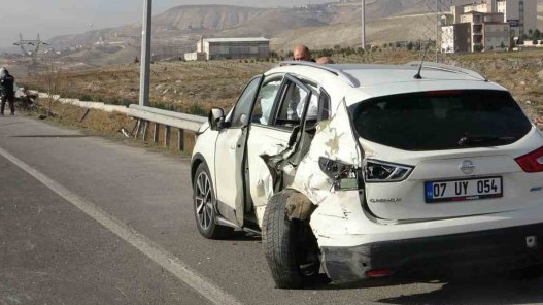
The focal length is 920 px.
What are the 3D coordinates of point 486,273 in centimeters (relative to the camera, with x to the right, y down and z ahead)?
(163, 92, 705)

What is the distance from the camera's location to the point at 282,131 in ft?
23.5

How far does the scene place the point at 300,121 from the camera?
694 cm

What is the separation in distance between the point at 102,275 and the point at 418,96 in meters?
2.87

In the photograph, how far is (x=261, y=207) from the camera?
24.2 feet

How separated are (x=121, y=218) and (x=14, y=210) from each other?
4.96 ft

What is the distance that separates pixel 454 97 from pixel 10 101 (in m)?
28.2

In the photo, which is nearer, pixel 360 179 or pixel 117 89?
pixel 360 179

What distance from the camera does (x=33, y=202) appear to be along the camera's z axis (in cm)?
1125

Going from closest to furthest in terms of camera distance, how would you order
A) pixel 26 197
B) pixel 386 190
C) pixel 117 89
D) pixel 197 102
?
pixel 386 190
pixel 26 197
pixel 197 102
pixel 117 89

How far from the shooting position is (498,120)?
6247 millimetres

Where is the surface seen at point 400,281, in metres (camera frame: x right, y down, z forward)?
(0.95, 0.96, 6.86)

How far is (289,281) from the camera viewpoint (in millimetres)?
6590

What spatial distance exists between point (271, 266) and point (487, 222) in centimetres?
158

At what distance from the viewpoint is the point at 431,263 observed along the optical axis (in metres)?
5.85

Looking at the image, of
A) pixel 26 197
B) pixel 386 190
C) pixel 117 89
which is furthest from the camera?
pixel 117 89

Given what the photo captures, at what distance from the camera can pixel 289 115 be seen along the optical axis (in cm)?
734

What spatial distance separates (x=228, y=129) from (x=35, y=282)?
2.24 m

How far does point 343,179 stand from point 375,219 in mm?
330

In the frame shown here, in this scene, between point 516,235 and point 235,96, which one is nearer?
point 516,235

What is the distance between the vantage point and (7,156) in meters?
17.4

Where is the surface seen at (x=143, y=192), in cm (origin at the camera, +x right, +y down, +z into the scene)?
(-168, 52, 1209)
